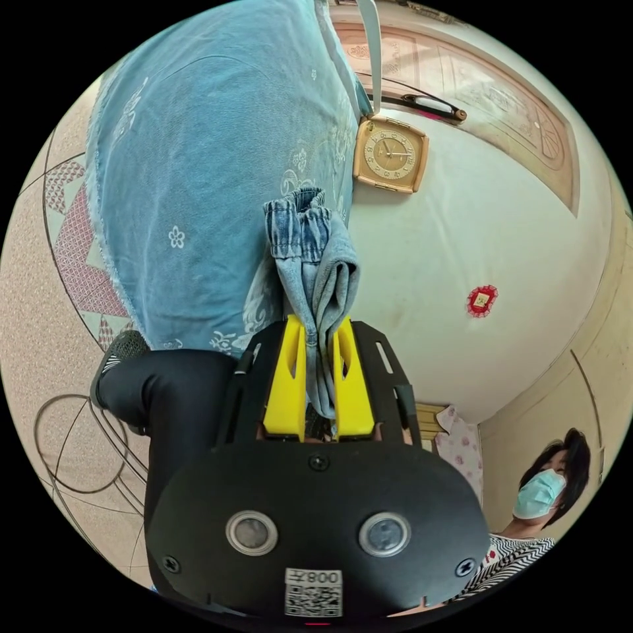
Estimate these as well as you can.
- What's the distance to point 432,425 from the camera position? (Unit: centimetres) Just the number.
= 233.9
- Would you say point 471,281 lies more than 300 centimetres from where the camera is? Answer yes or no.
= no
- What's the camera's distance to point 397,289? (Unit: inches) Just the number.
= 65.2
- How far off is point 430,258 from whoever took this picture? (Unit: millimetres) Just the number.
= 1382
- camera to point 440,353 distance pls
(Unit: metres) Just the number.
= 1.968
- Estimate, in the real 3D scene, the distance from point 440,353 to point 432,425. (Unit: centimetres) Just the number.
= 134.5
